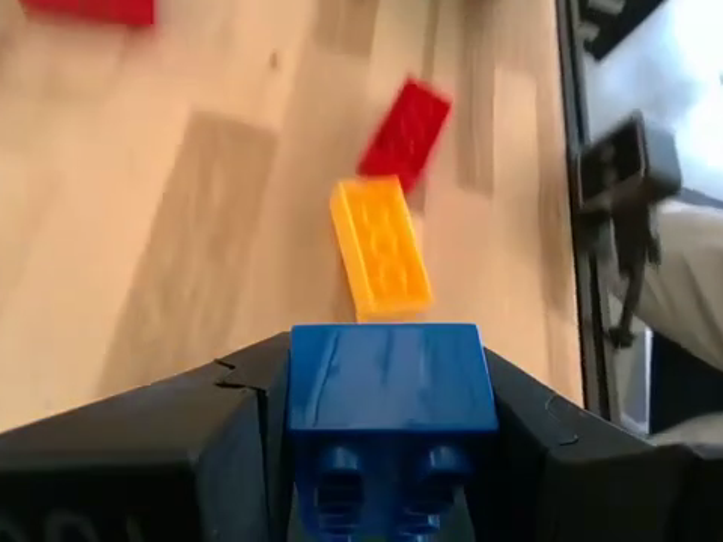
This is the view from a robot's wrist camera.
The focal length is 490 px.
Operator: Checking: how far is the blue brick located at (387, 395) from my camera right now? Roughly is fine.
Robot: Approximately 8 centimeters.
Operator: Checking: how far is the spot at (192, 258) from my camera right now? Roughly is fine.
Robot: Approximately 22 centimeters.
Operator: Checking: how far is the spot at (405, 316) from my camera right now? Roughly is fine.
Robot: Approximately 25 centimeters.
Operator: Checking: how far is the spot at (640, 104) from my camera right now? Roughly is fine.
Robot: Approximately 193 centimeters.
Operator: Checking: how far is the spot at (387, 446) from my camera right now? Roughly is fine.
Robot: Approximately 7 centimeters.
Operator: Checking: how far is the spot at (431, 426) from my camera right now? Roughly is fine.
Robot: Approximately 7 centimeters.
